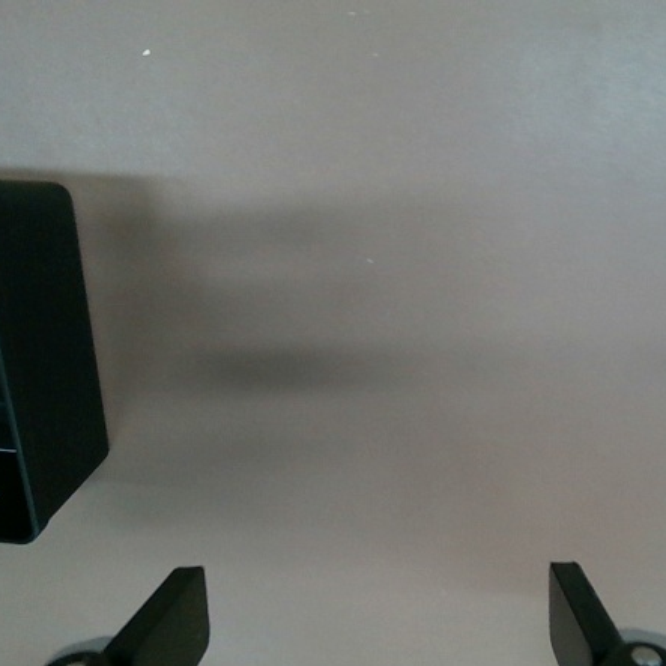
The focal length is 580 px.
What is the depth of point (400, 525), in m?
0.475
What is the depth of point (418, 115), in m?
0.373
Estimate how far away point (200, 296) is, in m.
0.426
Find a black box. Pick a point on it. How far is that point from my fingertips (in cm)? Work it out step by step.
Where the fingertips would meet: pixel (378, 574), depth ≈ 16.4 cm
Black box: pixel (17, 405), depth ≈ 34.8 cm
Ahead = object depth − fingertip depth = 34.8 − 16.4 = 18.4 cm
Right of the fingertips ≈ -23.1 cm
Down from the fingertips ≈ -3.4 cm
Distance = √(ahead² + right² + down²) = √(18.4² + (-23.1)² + (-3.4)²) = 29.7 cm
